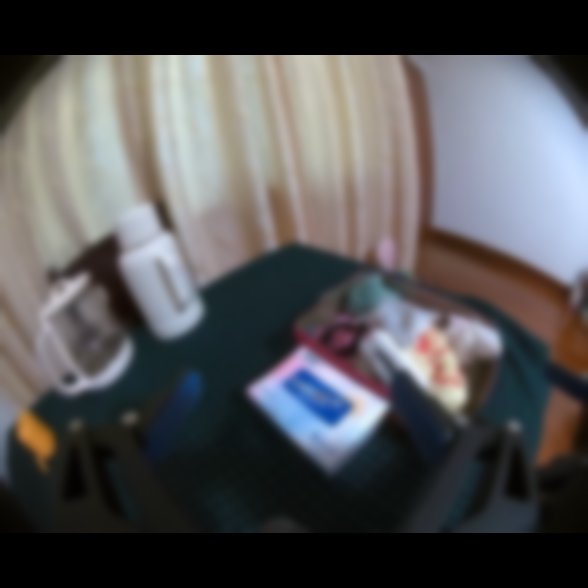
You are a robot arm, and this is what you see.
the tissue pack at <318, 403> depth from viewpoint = 7.9in
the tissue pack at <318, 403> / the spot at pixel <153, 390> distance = 10.3in
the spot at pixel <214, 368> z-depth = 12.4in
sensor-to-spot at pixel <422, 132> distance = 54.4in
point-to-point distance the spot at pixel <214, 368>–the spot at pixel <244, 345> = 2.4in
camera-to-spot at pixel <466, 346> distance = 7.9in
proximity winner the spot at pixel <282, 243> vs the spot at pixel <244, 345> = the spot at pixel <244, 345>
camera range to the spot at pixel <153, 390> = 11.3in
